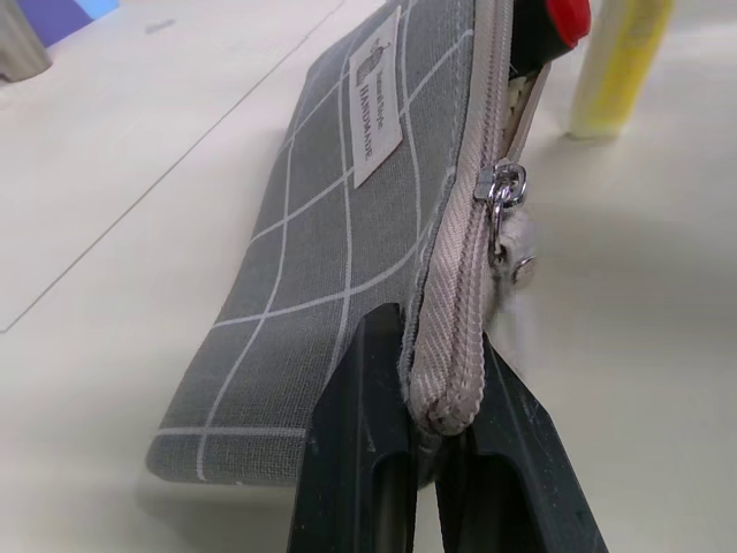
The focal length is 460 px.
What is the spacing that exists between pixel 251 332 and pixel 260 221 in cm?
6.3

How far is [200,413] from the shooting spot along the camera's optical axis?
0.130 metres

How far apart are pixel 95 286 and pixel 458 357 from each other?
0.631ft

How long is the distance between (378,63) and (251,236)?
88 mm

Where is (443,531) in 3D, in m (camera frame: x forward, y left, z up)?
(0.069, -0.011, -0.039)

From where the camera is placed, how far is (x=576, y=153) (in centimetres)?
18.9

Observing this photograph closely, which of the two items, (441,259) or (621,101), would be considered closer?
(441,259)

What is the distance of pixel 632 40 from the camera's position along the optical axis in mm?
170

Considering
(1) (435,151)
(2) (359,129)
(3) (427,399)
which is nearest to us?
(3) (427,399)

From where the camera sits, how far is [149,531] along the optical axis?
0.120 m

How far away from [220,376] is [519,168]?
0.103 m

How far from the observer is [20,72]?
42.5cm

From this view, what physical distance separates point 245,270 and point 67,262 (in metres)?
0.107

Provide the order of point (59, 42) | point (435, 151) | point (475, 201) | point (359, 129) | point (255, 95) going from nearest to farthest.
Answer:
1. point (475, 201)
2. point (435, 151)
3. point (359, 129)
4. point (255, 95)
5. point (59, 42)

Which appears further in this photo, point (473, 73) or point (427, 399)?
point (473, 73)

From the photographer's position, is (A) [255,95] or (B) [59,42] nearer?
(A) [255,95]

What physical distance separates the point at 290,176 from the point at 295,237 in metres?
0.036

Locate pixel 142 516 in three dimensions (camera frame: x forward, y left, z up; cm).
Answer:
(12.3, 6.2, -6.5)

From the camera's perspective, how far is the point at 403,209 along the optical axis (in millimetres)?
118

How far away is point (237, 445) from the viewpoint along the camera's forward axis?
0.382 feet

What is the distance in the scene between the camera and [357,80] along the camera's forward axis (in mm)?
163

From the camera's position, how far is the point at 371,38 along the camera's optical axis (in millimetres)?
164

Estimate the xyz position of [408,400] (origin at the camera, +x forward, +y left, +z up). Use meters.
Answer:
(0.064, -0.006, -0.017)
